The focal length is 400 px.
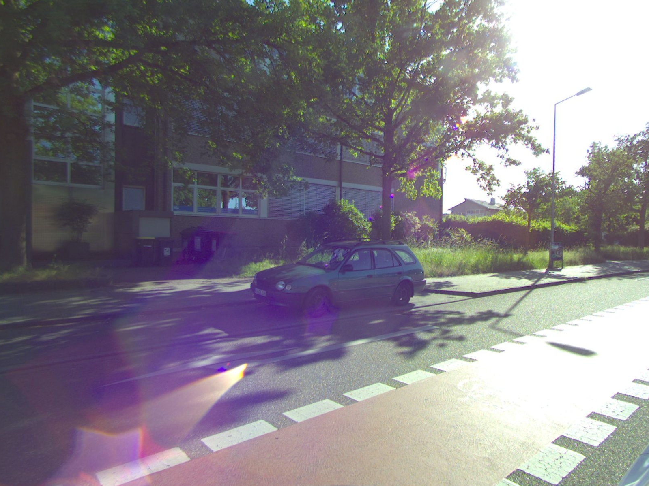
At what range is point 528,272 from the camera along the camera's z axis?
1604 centimetres

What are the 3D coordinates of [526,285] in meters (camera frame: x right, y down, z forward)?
(6.46, 1.32, 12.59)

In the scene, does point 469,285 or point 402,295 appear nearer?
point 402,295

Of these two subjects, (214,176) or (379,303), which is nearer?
(379,303)

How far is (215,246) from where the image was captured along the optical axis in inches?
617

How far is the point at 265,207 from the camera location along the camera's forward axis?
2224 cm

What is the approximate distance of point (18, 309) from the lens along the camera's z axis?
729 cm

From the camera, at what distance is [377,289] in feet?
28.4

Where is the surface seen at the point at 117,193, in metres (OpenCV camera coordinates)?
(-9.12, -2.10, 18.22)

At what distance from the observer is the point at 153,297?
341 inches

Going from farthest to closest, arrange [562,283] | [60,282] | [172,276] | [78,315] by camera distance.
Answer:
[562,283] → [172,276] → [60,282] → [78,315]

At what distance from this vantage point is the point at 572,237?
33.6 metres

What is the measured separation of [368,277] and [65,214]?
38.6 feet

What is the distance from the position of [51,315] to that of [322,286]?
460 centimetres

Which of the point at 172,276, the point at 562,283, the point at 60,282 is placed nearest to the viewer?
the point at 60,282

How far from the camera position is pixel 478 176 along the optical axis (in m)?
18.6

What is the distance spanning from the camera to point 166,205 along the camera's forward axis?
18.9 m

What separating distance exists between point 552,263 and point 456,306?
555 inches

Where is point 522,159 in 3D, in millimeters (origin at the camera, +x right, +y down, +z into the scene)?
(7857, -3167, 15529)

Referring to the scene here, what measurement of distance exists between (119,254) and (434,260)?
12.4 metres

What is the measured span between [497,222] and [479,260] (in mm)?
12113

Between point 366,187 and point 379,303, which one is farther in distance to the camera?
point 366,187

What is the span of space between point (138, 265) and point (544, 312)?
1285 cm
